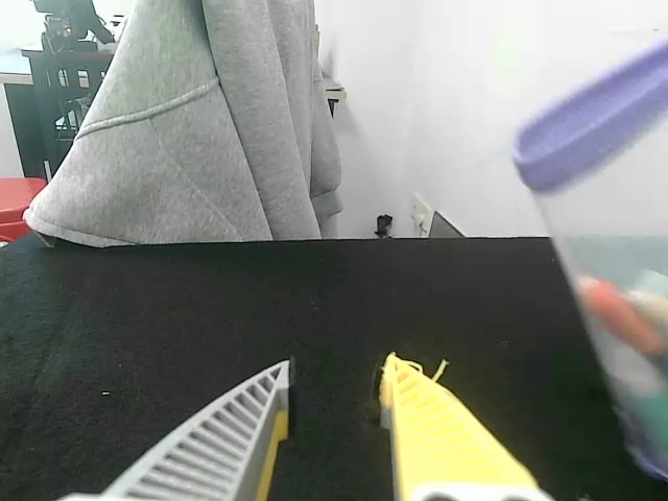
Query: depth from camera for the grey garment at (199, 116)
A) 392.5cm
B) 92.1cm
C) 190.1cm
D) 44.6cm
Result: D
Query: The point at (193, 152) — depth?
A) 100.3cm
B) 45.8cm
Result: B
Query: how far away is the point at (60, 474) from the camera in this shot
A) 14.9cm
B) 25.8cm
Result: B
